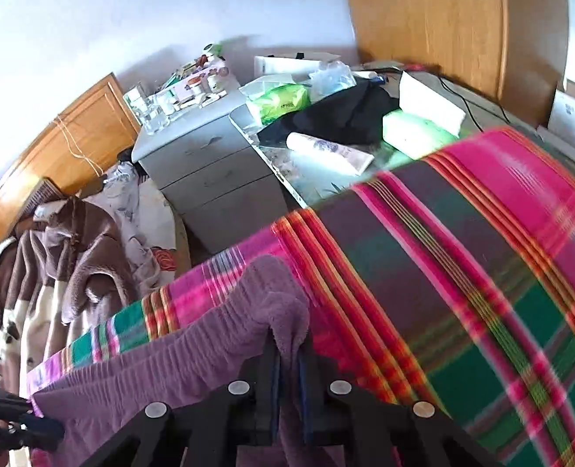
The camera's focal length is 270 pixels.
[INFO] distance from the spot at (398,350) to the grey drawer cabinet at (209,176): 0.844 m.
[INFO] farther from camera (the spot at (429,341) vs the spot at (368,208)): The spot at (368,208).
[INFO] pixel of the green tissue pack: (280,99)
